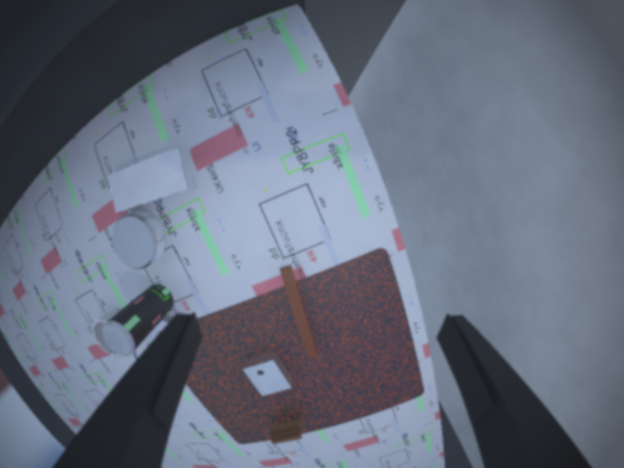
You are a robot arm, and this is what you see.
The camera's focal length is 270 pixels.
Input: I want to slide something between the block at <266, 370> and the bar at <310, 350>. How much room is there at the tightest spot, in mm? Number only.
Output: 47
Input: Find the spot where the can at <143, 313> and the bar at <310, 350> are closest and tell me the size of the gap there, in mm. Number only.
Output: 182
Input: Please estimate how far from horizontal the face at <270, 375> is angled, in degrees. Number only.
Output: 1
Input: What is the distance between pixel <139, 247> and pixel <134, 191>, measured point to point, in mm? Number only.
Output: 81
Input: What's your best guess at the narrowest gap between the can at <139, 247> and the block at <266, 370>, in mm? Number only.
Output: 220
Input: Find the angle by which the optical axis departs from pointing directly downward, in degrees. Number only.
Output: 12
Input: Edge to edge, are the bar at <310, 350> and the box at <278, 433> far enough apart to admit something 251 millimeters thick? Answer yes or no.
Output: No.
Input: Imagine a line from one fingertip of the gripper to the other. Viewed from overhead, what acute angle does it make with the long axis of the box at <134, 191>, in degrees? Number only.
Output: 12
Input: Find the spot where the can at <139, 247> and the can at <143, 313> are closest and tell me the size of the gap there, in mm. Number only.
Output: 34
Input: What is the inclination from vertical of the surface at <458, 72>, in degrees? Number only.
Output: 0
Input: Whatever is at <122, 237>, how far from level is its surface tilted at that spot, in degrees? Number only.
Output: 0
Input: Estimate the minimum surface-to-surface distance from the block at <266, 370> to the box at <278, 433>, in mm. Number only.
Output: 112
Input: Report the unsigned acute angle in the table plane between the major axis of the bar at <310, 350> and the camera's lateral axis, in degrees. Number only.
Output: 75
